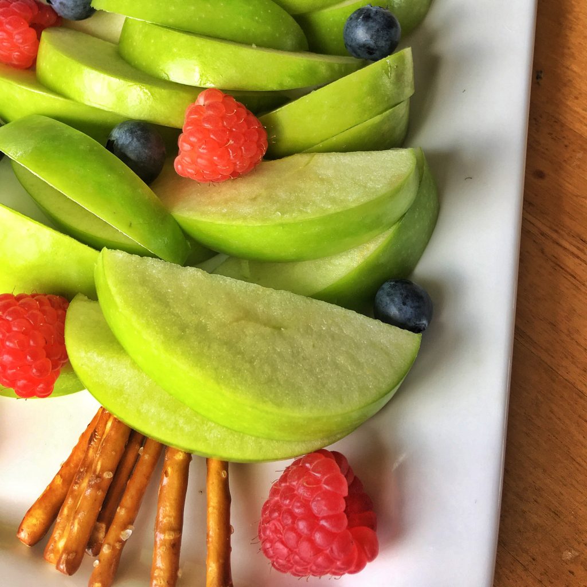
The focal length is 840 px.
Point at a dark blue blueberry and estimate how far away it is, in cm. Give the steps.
Position in the image: (139, 148)
Opposite edges: (117, 124), (160, 172)
Size in pixels = sqrt((160 - 117)**2 + (172 - 124)**2) = 64 px
True size ~ 1.5 cm
Distance = focal length * true size / size in pixels = 840 * 1.5 / 64 = 19.7 cm
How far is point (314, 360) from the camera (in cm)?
17.9
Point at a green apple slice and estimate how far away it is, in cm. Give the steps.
Position in the image: (252, 349)
Opposite edges: (100, 300), (393, 392)
Size in pixels = sqrt((393 - 100)**2 + (392 - 300)**2) = 307 px
True size ~ 6.5 cm
Distance = focal length * true size / size in pixels = 840 * 6.5 / 307 = 17.8 cm
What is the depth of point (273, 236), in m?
0.185
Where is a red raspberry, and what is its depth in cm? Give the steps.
Position in the image: (319, 518)
Opposite edges: (317, 451), (320, 576)
Size in pixels = sqrt((320 - 317)**2 + (576 - 451)**2) = 125 px
True size ~ 2.6 cm
Distance = focal length * true size / size in pixels = 840 * 2.6 / 125 = 17.5 cm
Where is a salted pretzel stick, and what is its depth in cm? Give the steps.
Position in the image: (93, 495)
Opposite edges: (63, 572), (120, 421)
Size in pixels = sqrt((120 - 63)**2 + (572 - 421)**2) = 161 px
True size ~ 3.7 cm
Distance = focal length * true size / size in pixels = 840 * 3.7 / 161 = 19.3 cm
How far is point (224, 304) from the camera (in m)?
0.183
